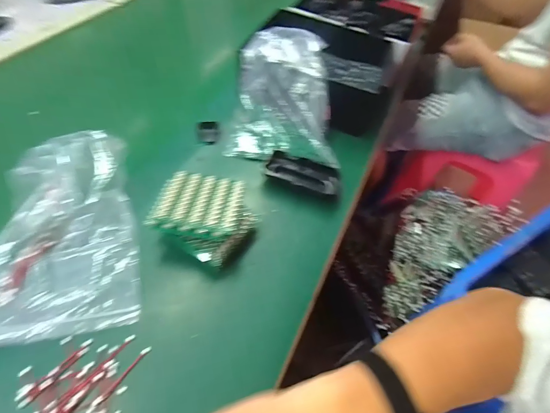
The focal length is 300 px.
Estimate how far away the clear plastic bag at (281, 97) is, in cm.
47.6
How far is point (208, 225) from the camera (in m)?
0.335
